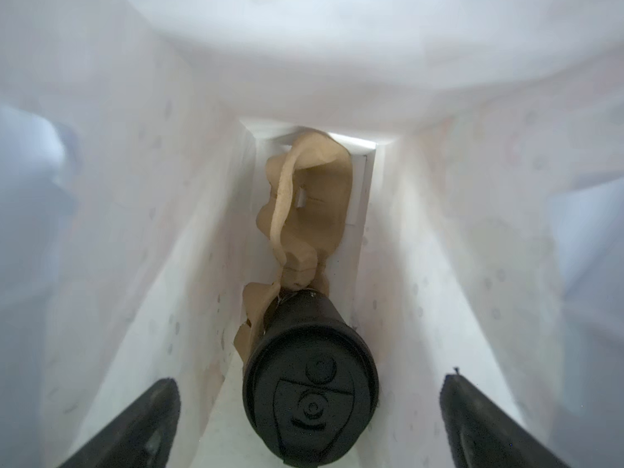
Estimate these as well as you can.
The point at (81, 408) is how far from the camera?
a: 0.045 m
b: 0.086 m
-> b
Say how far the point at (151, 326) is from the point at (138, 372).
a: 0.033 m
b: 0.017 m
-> b
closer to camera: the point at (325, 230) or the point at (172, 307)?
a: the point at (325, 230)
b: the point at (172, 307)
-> b
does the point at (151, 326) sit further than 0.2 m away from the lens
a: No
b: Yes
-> a
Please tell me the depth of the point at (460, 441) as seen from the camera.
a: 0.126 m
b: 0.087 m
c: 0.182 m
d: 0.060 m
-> b
